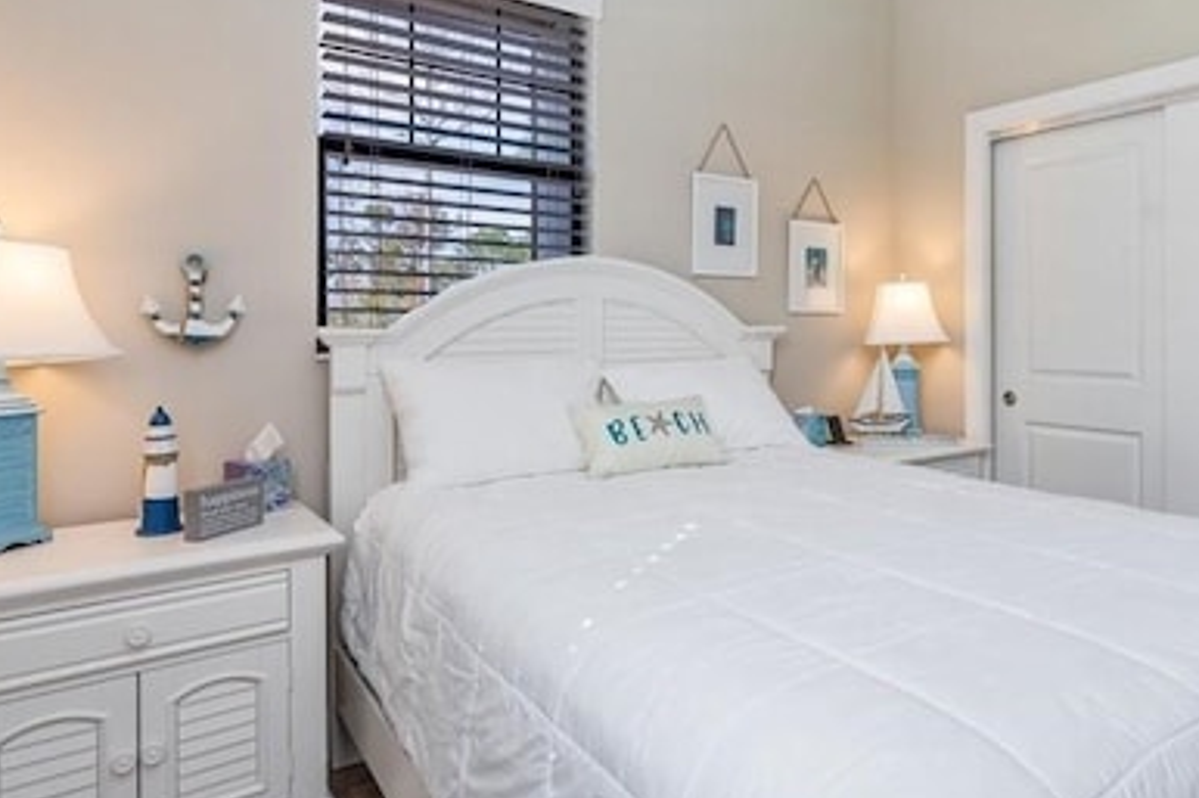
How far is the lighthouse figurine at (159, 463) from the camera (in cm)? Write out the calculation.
Edge pixels: (159, 405), (159, 537)
Actual size ≈ 29.2 cm
Size in the image = 537 - 405 = 132 px
Focal length ≈ 850 px
Depth = focal length × actual size / size in the image = 850 × 29.2 / 132 = 188.0 cm
